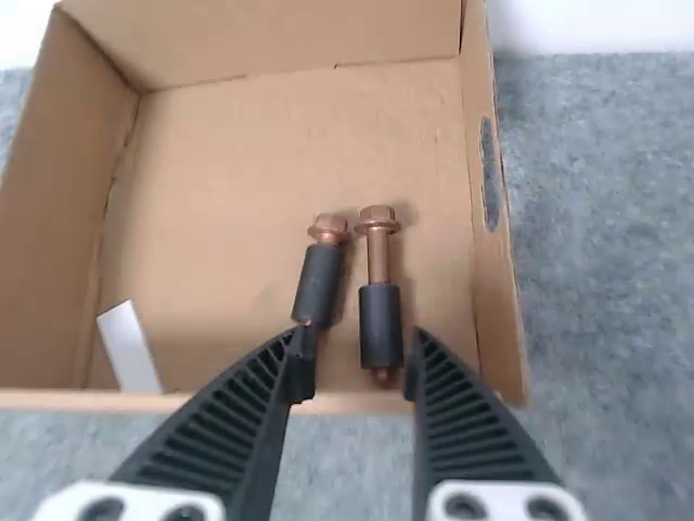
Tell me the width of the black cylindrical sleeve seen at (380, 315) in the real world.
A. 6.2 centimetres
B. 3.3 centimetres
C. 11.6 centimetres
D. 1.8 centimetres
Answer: D
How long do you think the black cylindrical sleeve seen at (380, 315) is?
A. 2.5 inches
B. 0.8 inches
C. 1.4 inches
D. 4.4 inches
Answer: C
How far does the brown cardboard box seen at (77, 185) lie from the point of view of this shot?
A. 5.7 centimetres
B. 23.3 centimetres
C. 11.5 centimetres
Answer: B
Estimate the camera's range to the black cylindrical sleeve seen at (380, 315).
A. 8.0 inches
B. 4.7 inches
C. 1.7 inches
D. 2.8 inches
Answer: A
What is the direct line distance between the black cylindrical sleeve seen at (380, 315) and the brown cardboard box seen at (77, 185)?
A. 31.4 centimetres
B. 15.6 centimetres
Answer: B
